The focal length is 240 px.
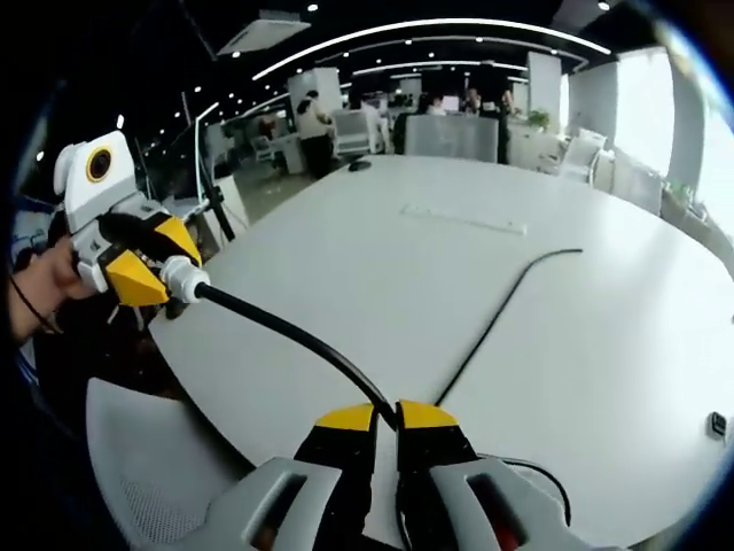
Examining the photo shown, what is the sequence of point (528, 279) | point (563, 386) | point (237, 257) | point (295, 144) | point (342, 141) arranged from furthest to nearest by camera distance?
1. point (295, 144)
2. point (342, 141)
3. point (237, 257)
4. point (528, 279)
5. point (563, 386)

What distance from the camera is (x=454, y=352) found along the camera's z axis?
28.5 centimetres

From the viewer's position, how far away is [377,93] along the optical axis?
272.2 centimetres

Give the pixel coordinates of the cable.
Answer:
[288,333]

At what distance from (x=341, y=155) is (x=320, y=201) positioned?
2.185 metres

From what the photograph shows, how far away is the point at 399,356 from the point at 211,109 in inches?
235.72

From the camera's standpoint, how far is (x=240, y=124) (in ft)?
11.820

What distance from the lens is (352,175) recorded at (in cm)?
90.1

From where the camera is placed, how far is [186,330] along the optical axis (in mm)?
372

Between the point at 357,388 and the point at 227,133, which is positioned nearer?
the point at 357,388

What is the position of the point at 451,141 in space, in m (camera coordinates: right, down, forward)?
(0.334, -0.659, 0.940)

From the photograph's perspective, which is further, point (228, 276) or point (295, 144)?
point (295, 144)

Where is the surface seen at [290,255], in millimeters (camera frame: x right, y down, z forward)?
(-192, -65, 505)

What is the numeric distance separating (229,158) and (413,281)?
5.319 m

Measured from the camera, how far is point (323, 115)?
274.0cm

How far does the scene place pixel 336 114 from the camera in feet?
7.344

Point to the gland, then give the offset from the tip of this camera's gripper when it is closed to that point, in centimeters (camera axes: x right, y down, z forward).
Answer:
(185, 279), offset (-10.1, -6.5, -3.2)

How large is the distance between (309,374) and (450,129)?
1122 mm

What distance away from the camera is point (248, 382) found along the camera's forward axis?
283mm
